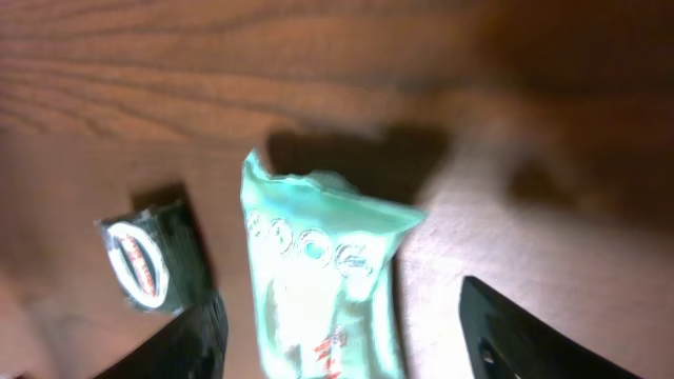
- Verify: TCP axis passes within 2 inches of the dark green packet seen at (151,240). Yes or no?
- No
- would 7 inches of forward travel leave the gripper short of the dark green packet seen at (151,240)
Yes or no?
- No
